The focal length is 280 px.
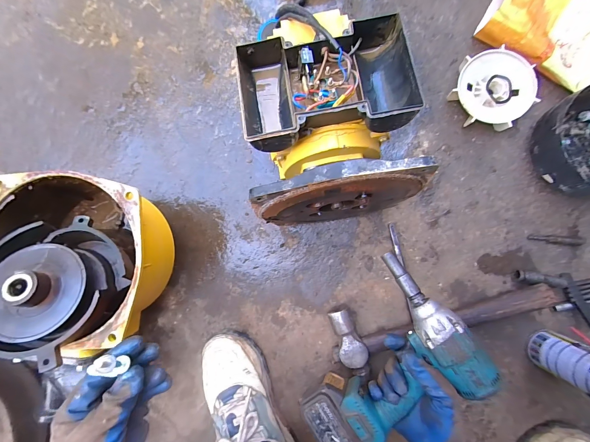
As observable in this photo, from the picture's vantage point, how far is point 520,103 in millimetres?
484

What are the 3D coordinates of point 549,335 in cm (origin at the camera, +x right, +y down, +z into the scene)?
(41.6, 18.7, 45.6)

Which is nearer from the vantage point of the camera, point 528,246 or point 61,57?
point 528,246

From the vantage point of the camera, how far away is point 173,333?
53.4 cm

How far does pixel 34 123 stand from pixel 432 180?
79.6 centimetres

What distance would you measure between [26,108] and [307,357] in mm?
747

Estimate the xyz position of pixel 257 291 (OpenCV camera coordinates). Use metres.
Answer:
(-0.071, 0.133, 0.524)

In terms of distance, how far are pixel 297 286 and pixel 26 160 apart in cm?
60.0

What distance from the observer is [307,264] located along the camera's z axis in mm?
517

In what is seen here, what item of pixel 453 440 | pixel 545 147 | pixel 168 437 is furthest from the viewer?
pixel 168 437

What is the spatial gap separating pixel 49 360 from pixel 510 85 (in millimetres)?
794

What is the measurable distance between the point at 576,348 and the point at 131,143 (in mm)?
824

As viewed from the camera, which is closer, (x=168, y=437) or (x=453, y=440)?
(x=453, y=440)

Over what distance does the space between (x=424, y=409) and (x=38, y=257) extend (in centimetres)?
53.3

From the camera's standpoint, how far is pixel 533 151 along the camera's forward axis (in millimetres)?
481

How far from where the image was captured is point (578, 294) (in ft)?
1.506

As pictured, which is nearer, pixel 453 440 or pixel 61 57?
pixel 453 440

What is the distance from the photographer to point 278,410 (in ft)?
1.641

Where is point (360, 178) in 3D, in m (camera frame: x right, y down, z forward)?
(0.068, -0.045, 0.290)

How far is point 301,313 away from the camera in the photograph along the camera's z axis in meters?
0.513

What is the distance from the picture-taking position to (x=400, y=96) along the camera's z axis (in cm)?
33.8

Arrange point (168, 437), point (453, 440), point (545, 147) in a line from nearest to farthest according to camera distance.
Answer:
1. point (453, 440)
2. point (545, 147)
3. point (168, 437)

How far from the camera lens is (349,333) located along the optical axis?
470 mm
